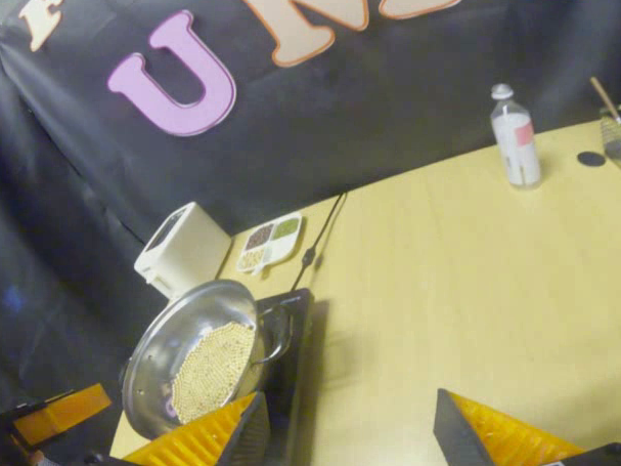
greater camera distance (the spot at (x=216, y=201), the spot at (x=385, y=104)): spot at (x=216, y=201)
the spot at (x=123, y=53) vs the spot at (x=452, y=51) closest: spot at (x=452, y=51)
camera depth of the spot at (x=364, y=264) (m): 0.52
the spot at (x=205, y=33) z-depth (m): 0.48
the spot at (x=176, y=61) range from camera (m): 0.53
